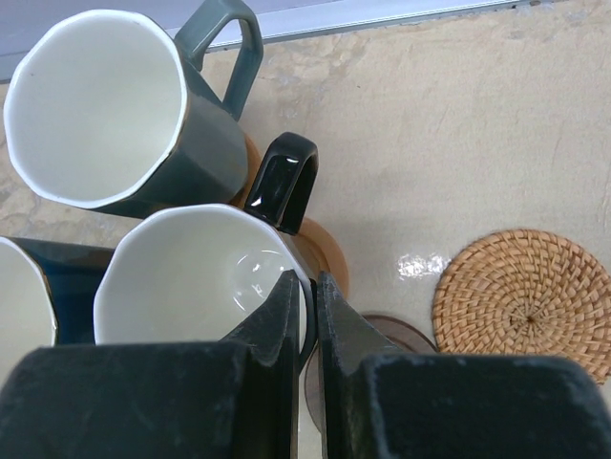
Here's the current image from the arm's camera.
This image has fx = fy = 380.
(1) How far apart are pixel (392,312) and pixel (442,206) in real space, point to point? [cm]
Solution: Roughly 7.5cm in a straight line.
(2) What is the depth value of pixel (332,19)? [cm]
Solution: Estimated at 27.3cm.
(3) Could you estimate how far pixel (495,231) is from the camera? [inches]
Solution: The depth is 9.2in.
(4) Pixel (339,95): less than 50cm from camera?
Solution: Yes
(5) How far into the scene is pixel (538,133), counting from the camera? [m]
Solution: The depth is 0.235m.
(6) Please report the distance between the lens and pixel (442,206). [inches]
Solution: Looks like 9.5in.
